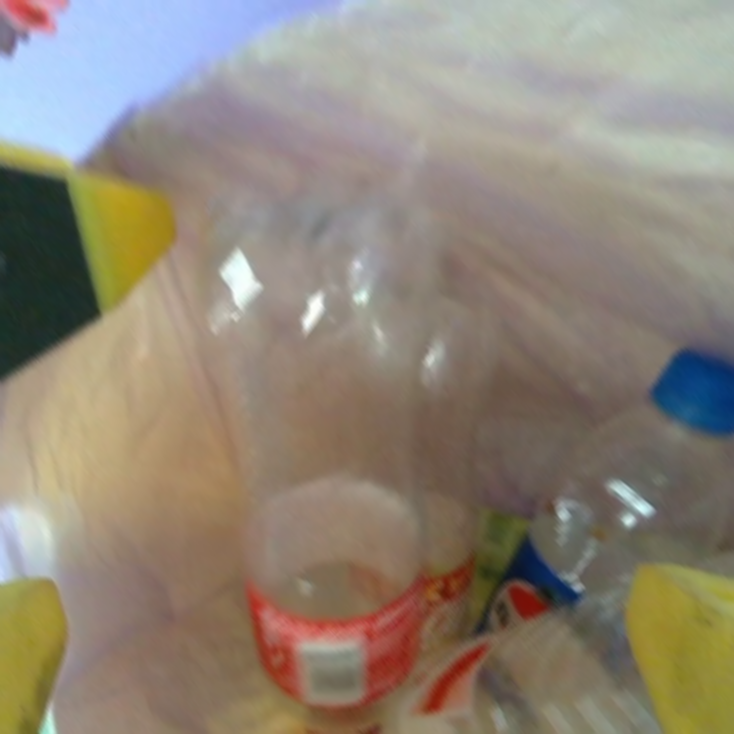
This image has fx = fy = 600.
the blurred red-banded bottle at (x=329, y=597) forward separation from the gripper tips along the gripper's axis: 0.07 m
